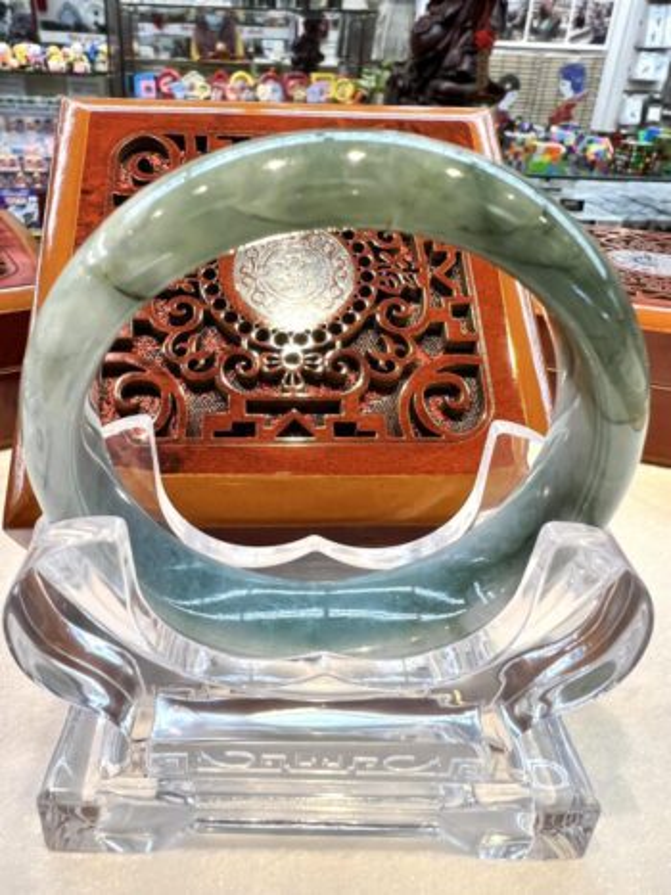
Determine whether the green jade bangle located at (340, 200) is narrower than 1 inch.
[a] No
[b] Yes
[a] No
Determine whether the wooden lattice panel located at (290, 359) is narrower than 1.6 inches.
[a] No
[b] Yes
[a] No
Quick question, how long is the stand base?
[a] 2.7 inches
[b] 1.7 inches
[a] 2.7 inches
